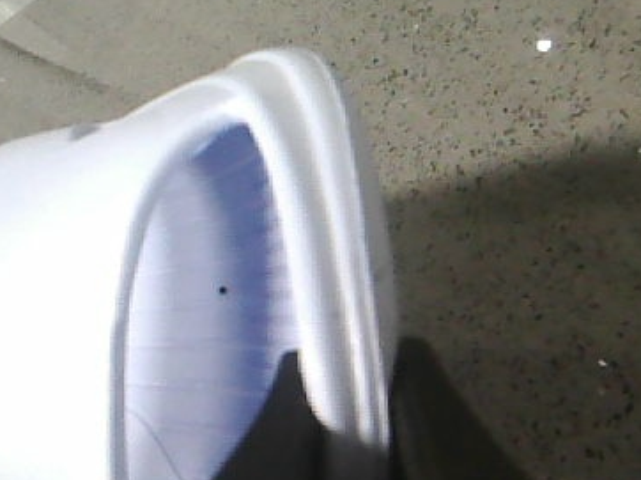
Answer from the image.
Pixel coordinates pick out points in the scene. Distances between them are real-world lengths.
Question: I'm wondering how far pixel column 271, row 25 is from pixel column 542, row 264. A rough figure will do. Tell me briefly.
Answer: I'd say 25 centimetres.

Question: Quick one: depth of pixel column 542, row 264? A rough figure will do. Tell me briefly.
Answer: About 26 centimetres from the camera.

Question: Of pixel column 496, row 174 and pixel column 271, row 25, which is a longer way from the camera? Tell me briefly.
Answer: Pixel column 271, row 25 is the more distant one.

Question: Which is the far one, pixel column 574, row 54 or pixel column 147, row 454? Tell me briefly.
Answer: Probably pixel column 574, row 54.

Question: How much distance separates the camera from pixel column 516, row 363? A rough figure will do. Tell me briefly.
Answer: 26 centimetres, roughly.

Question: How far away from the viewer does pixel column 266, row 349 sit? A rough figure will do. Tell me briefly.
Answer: About 15 centimetres.

